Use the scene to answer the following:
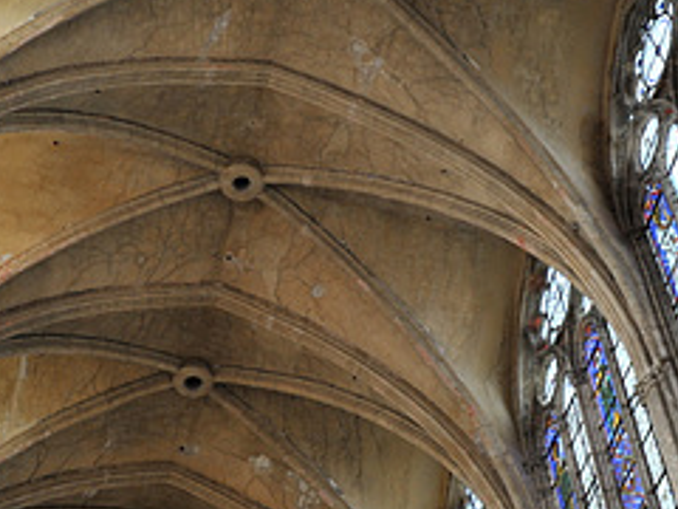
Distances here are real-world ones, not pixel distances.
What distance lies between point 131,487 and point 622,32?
1031 cm

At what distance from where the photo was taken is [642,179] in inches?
607

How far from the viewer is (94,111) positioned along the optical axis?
17164mm

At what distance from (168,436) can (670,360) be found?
9.70 meters

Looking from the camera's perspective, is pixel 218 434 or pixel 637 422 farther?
pixel 218 434

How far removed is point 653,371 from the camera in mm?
13734

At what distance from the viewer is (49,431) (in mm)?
20306

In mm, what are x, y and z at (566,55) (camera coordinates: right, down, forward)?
(2509, -2204, 16666)

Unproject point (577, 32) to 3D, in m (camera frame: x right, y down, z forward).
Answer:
(2.64, -2.46, 16.70)

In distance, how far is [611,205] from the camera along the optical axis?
51.7 feet

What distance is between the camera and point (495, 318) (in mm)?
18914

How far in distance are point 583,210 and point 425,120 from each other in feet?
7.27

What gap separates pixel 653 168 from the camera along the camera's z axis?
49.8 feet

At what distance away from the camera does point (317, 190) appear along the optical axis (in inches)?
729

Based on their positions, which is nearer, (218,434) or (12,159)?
(12,159)

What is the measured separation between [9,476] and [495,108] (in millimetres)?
8960

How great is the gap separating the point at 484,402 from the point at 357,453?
135 inches

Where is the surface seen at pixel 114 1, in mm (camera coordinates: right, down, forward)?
(-2432, -2736, 16104)

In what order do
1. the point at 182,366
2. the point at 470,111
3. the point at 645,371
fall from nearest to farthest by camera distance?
the point at 645,371 < the point at 470,111 < the point at 182,366

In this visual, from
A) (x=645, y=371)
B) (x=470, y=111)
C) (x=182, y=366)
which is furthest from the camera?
(x=182, y=366)

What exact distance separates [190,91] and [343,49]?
1.94 meters

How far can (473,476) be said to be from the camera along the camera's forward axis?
17.9 meters
